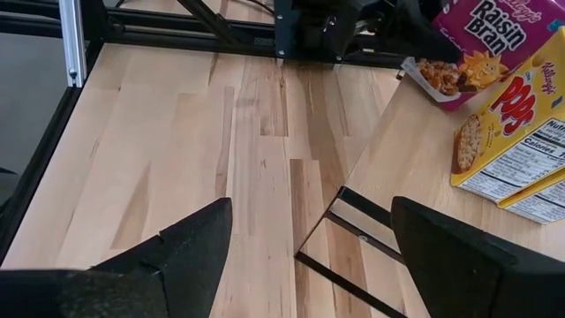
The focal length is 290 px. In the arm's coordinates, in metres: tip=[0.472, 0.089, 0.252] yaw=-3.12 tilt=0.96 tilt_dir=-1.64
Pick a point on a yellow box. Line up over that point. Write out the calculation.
Yellow box: at (508, 144)
Going straight down, the gripper lands at: (268, 304)
Error right in the image: about 0.153 m
Error up in the image: about 0.077 m
Image right, in the arm's axes = (cos(yaw), sin(yaw)) = (cos(-3.12), sin(-3.12)) = (-1.000, -0.022)
Image up, in the arm's axes = (-sin(yaw), cos(yaw)) = (0.022, -1.000)
Move = error right * image right + error up * image up = 0.153 * (-1.000, -0.022) + 0.077 * (0.022, -1.000) = (-0.151, -0.080) m
Target = tip + move = (0.472, 0.089) + (-0.151, -0.080) = (0.321, 0.009) m
Length of the move = sqrt((-0.151)^2 + (-0.080)^2) = 0.171 m
Lined up before moving (within 0.02 m)? 0.171 >= 0.02, so no
